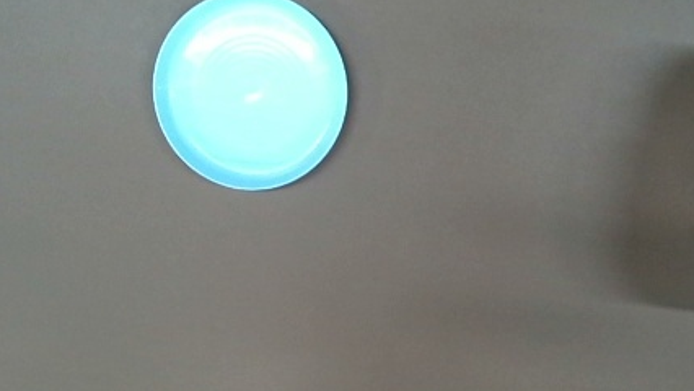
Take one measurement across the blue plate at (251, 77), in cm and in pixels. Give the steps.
Real size: about 18.4 cm
Opposite edges: (153, 90), (346, 90)
Apparent size = 346 - 153 = 193 px
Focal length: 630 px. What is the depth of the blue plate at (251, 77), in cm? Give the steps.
Distance from the camera = focal length * real size / apparent size = 630 * 18.4 / 193 = 60.1 cm
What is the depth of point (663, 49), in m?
0.600
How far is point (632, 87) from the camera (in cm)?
60.8
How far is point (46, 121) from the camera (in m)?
0.626
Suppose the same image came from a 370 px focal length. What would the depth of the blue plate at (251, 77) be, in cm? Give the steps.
Distance from the camera = focal length * real size / apparent size = 370 * 18.4 / 193 = 35.3 cm
